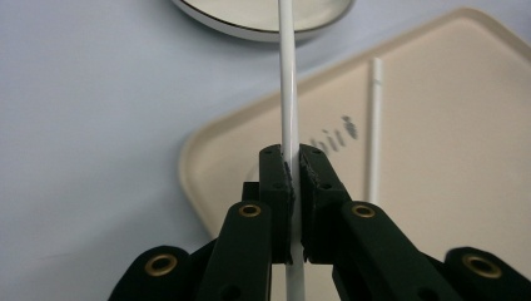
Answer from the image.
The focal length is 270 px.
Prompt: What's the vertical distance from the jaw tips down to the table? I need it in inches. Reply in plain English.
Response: The drop is 2.5 inches.

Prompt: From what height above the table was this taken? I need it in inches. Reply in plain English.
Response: It's 6.5 inches up.

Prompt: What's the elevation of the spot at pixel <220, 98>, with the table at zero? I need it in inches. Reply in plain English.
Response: It's 0.0 inches up.

